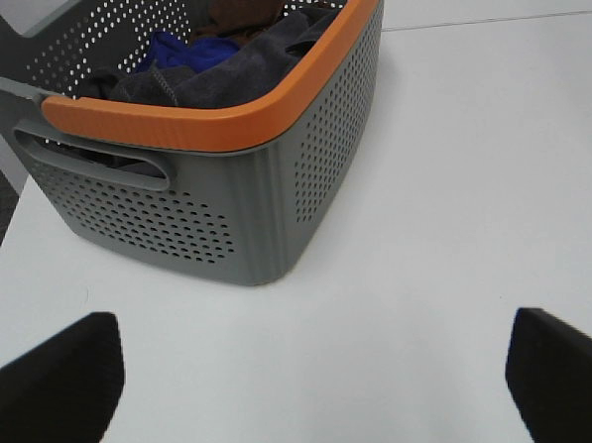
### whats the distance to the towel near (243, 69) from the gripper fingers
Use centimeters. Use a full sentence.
The towel near (243, 69) is located 43.4 cm from the end effector's fingertips.

